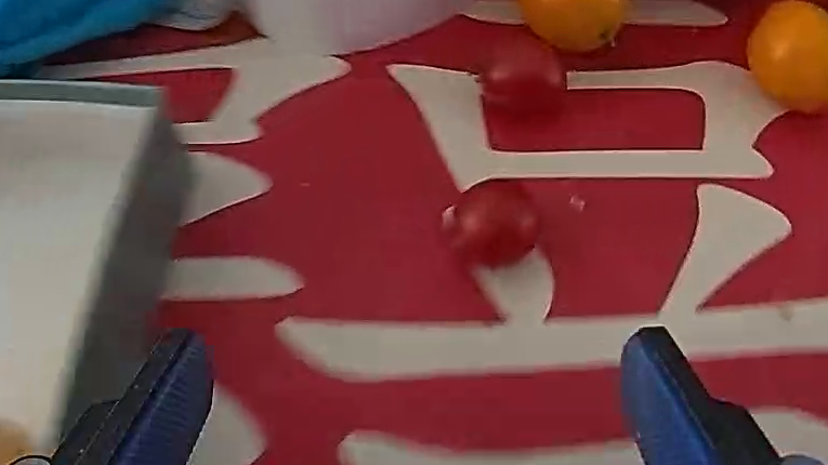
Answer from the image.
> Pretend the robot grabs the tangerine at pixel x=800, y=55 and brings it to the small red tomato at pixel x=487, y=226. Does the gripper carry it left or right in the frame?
left
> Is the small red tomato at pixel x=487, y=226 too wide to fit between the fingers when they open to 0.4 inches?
yes
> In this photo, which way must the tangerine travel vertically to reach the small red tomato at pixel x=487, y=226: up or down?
down
